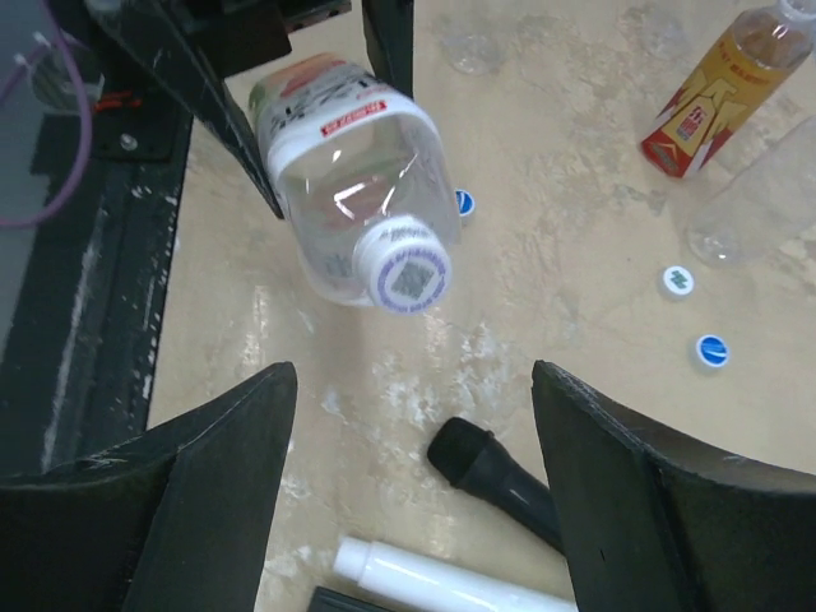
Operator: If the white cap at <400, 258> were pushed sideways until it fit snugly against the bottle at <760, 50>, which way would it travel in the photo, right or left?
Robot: right
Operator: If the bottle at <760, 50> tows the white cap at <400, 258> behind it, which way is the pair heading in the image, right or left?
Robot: right
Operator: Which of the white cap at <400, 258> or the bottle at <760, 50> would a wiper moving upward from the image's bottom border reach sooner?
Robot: the white cap
